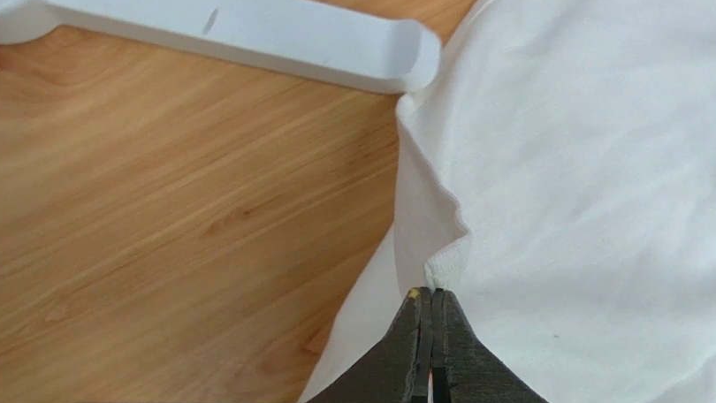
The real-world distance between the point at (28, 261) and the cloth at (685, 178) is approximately 12.7 inches.
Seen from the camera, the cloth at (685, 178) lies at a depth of 11.7 inches.
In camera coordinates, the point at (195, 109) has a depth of 10.7 inches.
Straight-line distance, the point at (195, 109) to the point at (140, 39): 1.4 inches.
